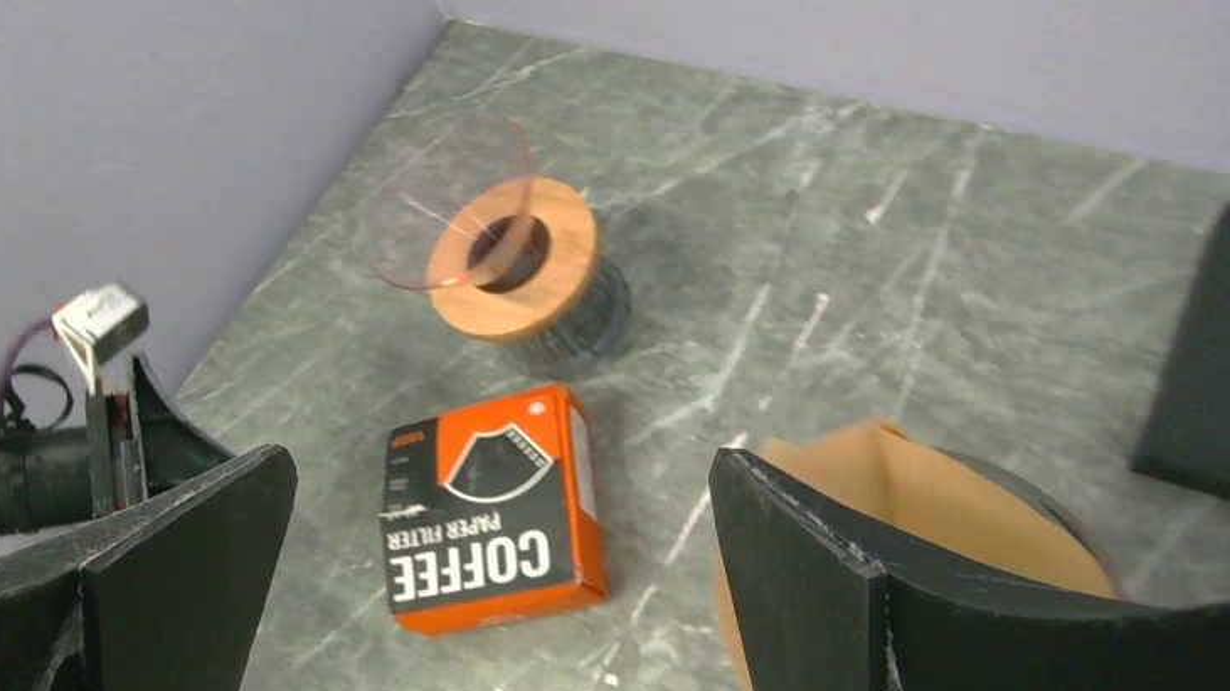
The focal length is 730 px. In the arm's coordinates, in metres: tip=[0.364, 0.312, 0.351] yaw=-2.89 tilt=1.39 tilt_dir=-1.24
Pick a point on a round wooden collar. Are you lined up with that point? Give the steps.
Round wooden collar: at (498, 316)
Going straight down, the gripper lands at: (759, 661)
Gap right in the picture: about -0.115 m
Gap up in the picture: about 0.196 m
Picture right, in the arm's axes = (cos(yaw), sin(yaw)) = (cos(-2.89), sin(-2.89)) = (-0.969, -0.249)
Picture up, in the arm's axes = (-sin(yaw), cos(yaw)) = (0.249, -0.969)
Move = gap right * picture right + gap up * picture up = -0.115 * (-0.969, -0.249) + 0.196 * (0.249, -0.969) = (0.160, -0.161) m
Goal = tip + move = (0.364, 0.312) + (0.160, -0.161) = (0.524, 0.151) m
Distance to move = sqrt(0.160^2 + (-0.161)^2) = 0.227 m
Lined up (within 0.02 m)? 0.227 >= 0.02, so no
